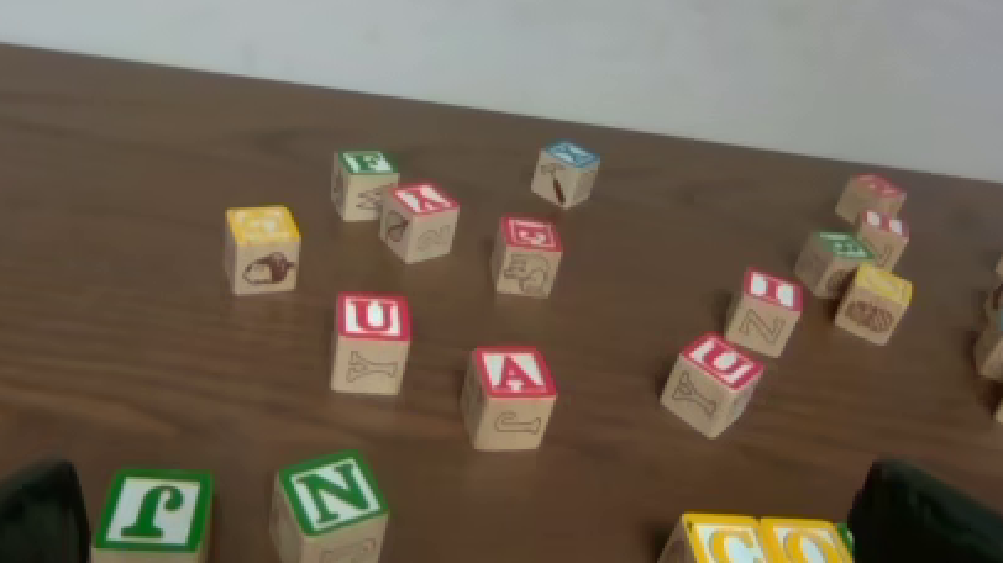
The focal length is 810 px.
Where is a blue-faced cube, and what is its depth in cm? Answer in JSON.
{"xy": [569, 164], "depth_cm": 50.6}
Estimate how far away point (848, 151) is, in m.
0.695
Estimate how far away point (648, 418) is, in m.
0.365
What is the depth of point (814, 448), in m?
0.369
